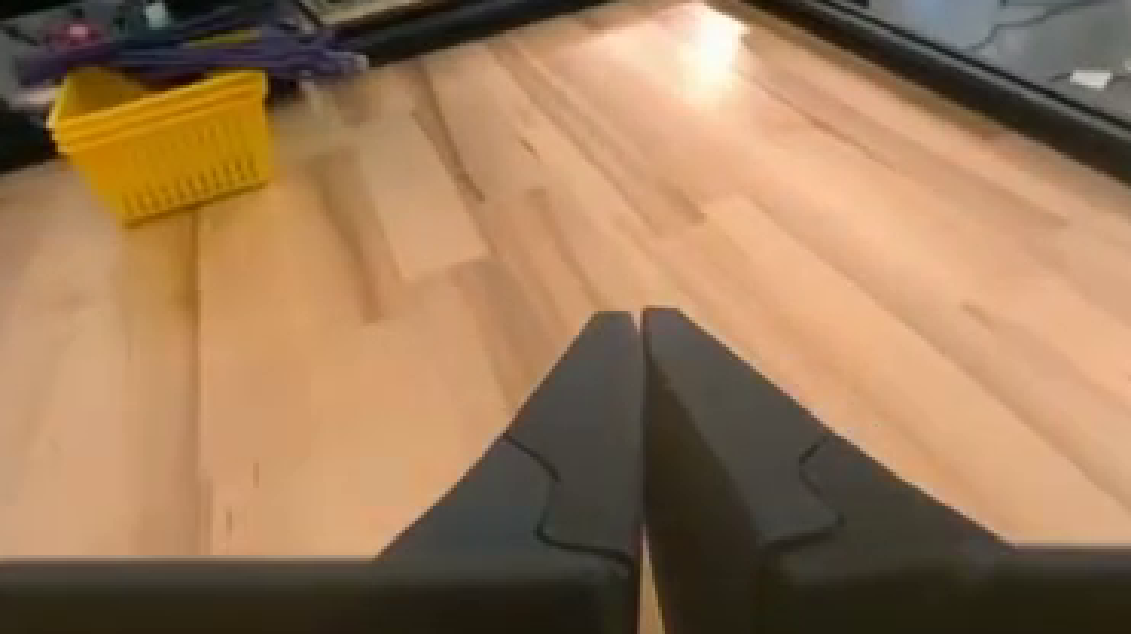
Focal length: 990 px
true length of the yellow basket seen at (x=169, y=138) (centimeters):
11.1
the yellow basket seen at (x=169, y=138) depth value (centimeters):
53.6
